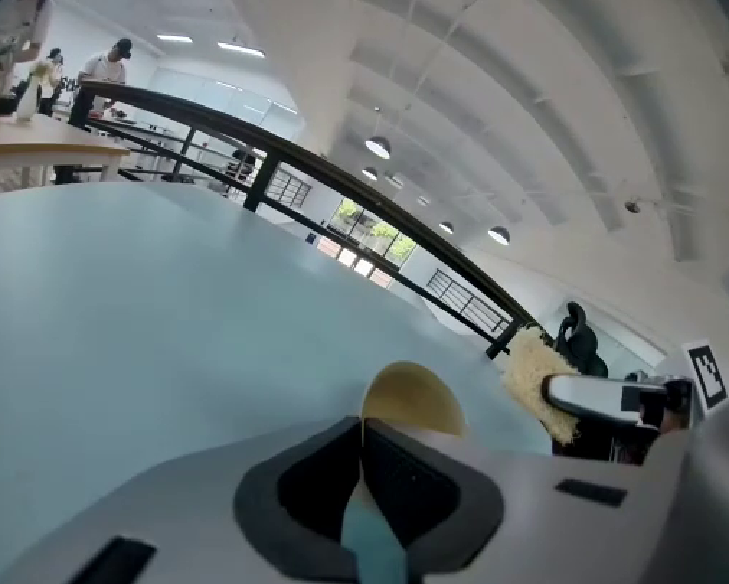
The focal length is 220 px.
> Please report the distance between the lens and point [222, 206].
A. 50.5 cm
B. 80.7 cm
A
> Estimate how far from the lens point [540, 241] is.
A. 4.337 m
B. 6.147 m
A
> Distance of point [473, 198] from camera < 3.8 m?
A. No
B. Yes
A
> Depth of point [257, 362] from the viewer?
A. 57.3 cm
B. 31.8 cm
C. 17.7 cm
C
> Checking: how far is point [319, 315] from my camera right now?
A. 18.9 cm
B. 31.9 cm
B
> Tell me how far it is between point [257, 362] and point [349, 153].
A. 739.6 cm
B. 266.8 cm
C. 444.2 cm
A
